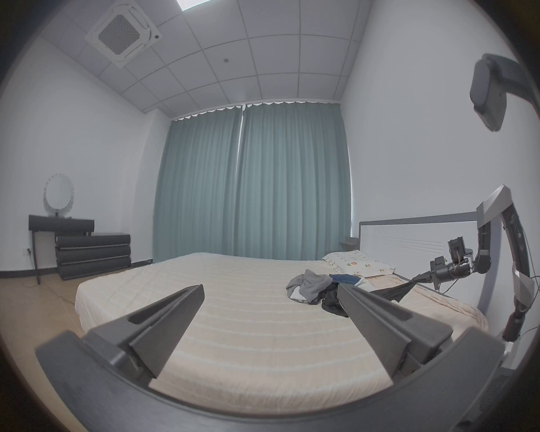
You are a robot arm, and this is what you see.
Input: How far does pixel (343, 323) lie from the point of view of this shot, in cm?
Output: roughly 47.4 cm
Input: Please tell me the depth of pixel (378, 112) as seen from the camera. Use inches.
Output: roughly 41.0 in
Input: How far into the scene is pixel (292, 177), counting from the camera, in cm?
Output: roughly 202.6 cm
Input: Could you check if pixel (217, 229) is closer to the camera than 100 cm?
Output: no
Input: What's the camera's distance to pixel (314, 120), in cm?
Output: roughly 204.6 cm
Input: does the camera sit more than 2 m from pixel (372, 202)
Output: no
